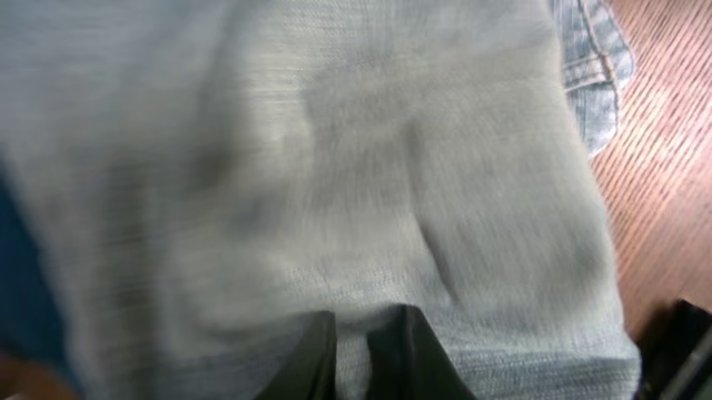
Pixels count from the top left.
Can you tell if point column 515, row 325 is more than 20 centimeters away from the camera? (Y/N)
N.
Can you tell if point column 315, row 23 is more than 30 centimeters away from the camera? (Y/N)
N.
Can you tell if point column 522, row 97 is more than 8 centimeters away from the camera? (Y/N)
Y.
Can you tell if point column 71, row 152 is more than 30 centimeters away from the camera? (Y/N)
N.
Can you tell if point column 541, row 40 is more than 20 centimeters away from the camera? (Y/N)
N.
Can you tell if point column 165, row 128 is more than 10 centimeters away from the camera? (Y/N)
Y.
